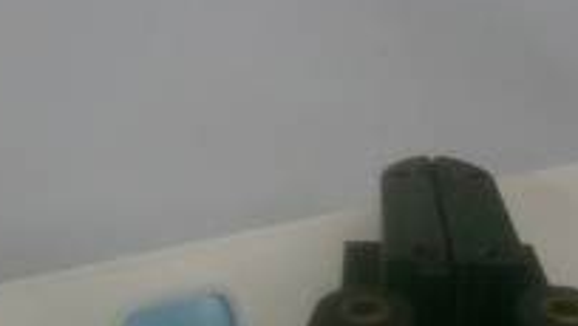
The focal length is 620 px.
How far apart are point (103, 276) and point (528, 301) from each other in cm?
7.4

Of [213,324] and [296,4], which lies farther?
[296,4]

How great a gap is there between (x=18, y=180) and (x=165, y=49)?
4.6 cm

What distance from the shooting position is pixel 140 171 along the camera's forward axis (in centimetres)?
15.2

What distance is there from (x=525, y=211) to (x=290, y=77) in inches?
2.75

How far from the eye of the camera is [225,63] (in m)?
0.159

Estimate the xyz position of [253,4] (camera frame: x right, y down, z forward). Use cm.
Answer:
(-0.9, -4.1, 16.4)

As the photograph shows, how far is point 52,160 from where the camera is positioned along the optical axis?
0.154 meters

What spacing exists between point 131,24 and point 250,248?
0.079m

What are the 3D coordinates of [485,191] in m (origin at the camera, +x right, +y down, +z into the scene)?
(0.032, 0.005, 0.095)

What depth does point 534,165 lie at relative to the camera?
147mm

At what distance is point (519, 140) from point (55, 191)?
0.368 feet

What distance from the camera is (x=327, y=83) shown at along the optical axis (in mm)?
156

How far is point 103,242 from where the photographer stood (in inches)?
5.78

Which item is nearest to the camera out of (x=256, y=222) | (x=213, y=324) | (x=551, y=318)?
(x=551, y=318)

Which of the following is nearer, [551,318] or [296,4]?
[551,318]

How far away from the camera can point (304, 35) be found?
16.1 centimetres

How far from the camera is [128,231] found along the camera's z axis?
147mm

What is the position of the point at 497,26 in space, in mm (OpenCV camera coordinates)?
(56, -36, 159)

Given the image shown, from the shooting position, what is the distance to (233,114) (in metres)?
0.155

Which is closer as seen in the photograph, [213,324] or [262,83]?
[213,324]

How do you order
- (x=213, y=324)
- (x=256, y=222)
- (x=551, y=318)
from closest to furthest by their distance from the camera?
(x=551, y=318)
(x=213, y=324)
(x=256, y=222)

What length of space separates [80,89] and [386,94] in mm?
75
